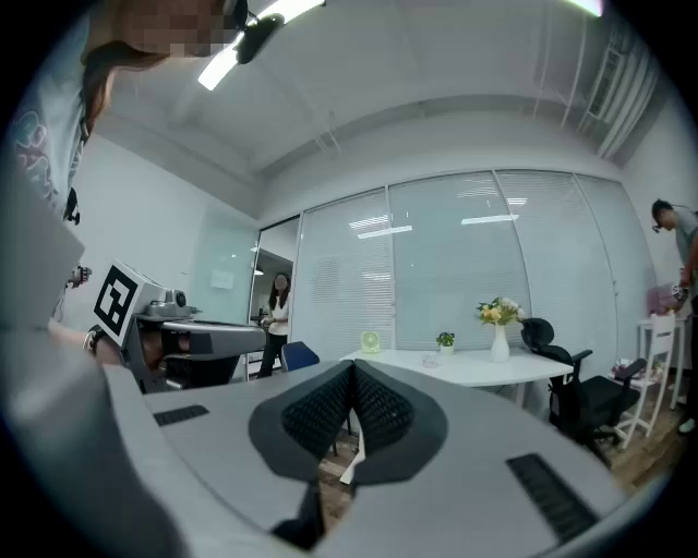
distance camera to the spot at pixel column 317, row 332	153cm.
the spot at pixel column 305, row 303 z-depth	166cm.
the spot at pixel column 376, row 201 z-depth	157cm.
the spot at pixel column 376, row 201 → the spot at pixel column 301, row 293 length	124cm.
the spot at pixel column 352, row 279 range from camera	150cm.
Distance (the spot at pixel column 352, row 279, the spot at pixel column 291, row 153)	233cm.
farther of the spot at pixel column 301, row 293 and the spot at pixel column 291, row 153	The spot at pixel column 291, row 153.
